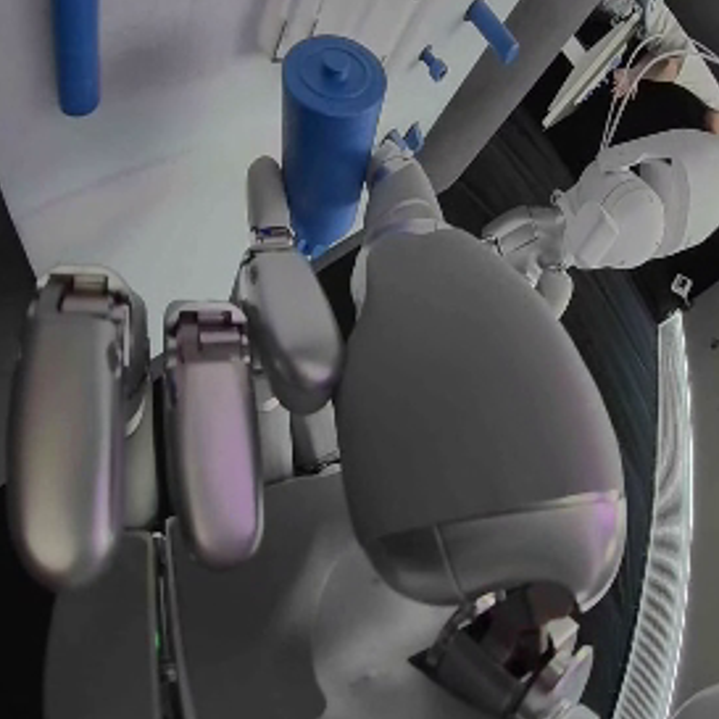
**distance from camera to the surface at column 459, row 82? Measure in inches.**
12.3 in

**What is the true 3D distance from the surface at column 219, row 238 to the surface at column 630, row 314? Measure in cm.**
234.3 cm

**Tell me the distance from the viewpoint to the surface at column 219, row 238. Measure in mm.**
235 mm

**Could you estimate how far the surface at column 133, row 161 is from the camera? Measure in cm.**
12.5 cm

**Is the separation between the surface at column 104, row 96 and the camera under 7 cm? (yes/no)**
no

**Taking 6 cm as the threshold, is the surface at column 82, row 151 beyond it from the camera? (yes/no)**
yes

